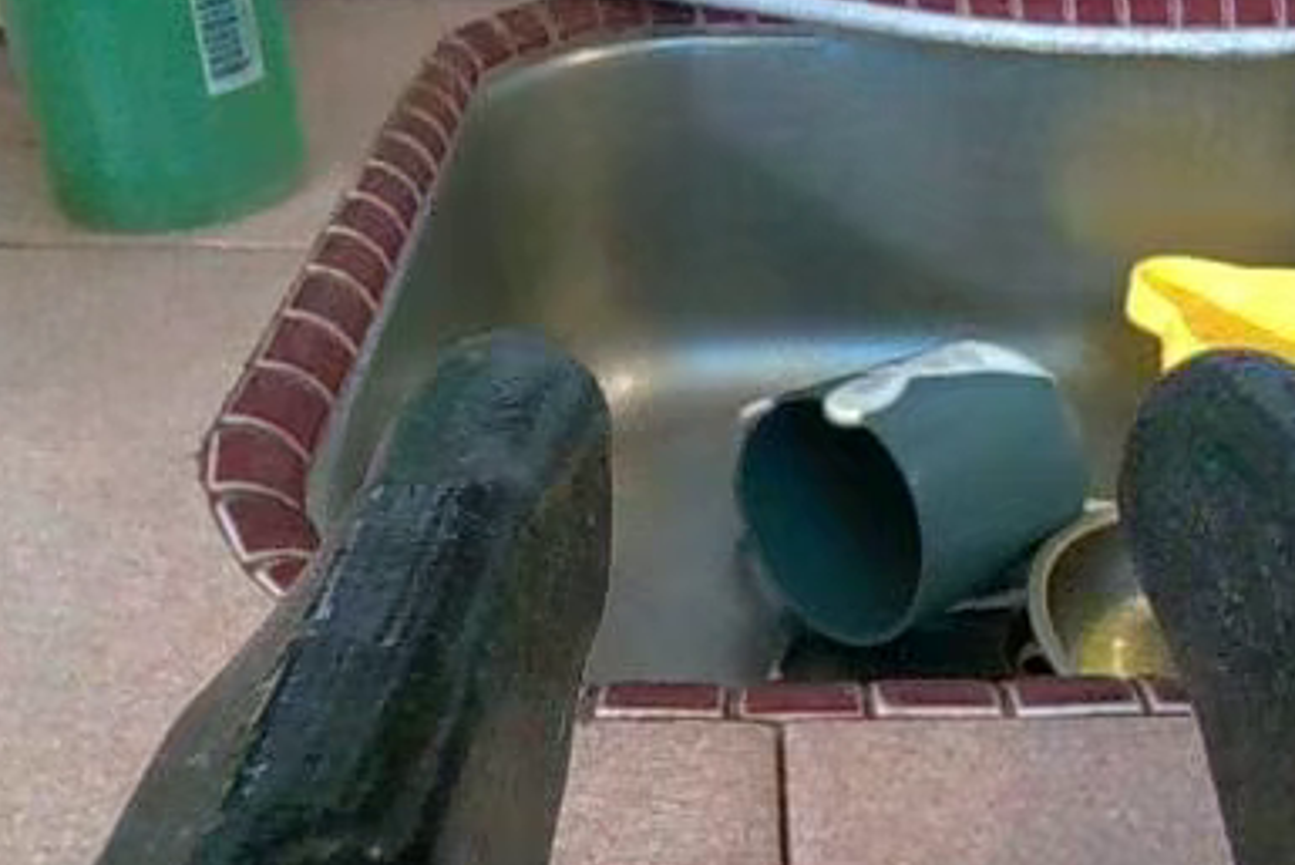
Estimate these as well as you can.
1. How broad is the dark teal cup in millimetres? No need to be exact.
approximately 76 millimeters
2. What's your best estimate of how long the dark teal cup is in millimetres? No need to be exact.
approximately 112 millimeters
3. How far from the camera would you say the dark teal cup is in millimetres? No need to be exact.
approximately 418 millimeters
